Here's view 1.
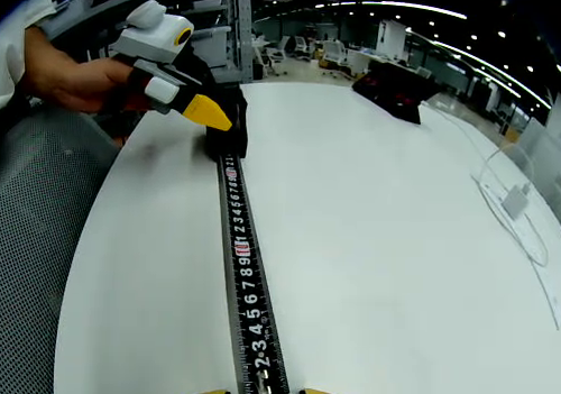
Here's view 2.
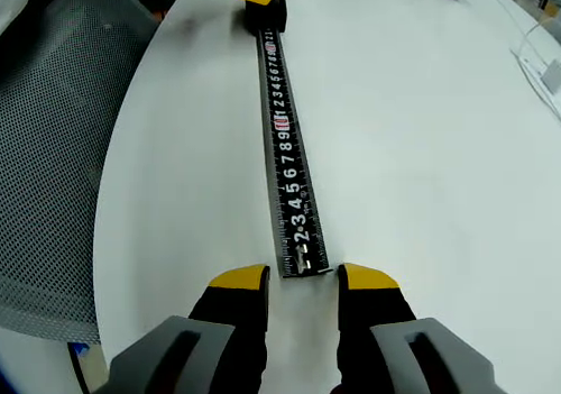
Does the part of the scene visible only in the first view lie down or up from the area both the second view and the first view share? up
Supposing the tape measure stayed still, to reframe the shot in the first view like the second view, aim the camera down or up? down
